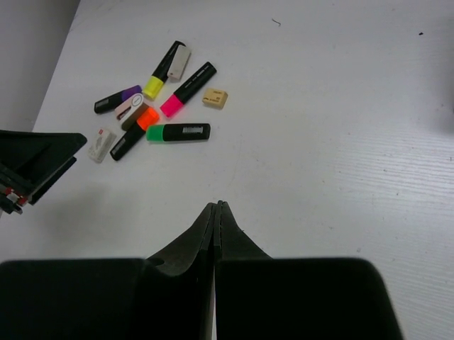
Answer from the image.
Is the purple highlighter further left than the gripper is? (yes/no)
yes
Checking alignment with the marker at (189, 88): does the arm go left or right?
left
How far should I advance the hand so its fingertips are level with the purple highlighter? Measure in cm. Number only.
33.0
